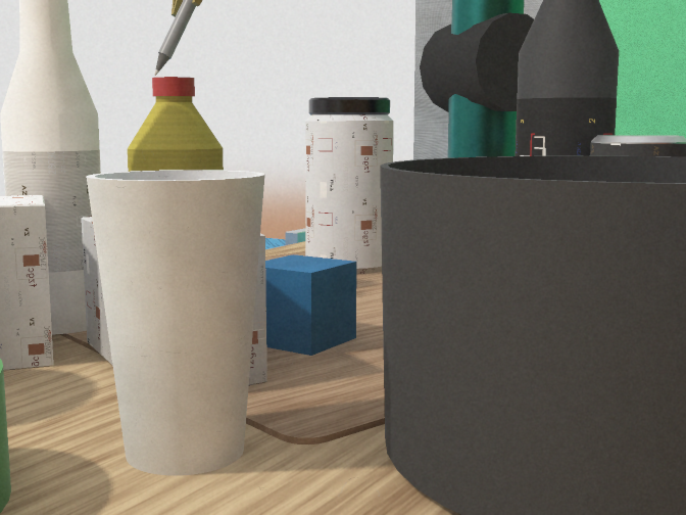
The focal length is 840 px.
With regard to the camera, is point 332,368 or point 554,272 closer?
point 554,272

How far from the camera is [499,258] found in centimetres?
26.3

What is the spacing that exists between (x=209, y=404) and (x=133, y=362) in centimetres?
3.3

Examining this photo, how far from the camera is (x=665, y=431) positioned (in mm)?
249

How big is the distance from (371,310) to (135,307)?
307 mm

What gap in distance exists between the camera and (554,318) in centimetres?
25.5

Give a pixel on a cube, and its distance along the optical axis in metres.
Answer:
[309,303], 0.479 metres

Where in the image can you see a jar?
(346,178)

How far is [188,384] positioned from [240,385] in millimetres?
24

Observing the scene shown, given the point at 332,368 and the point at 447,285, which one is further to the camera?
the point at 332,368

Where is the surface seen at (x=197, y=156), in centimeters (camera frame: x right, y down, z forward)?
(-10.1, -7.0, 58.1)

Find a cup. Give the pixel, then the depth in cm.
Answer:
(180, 310), 30.9 cm

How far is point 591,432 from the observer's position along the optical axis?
0.255 meters

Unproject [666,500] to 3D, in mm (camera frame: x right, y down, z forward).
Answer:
(96, 72, 252)

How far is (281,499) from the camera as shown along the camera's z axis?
30.6 cm

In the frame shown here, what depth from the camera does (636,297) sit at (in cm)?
24.4

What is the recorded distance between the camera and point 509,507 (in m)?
0.274

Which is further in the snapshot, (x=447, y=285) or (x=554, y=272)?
(x=447, y=285)

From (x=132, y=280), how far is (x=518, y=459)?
150 mm

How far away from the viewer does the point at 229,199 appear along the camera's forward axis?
12.14 inches
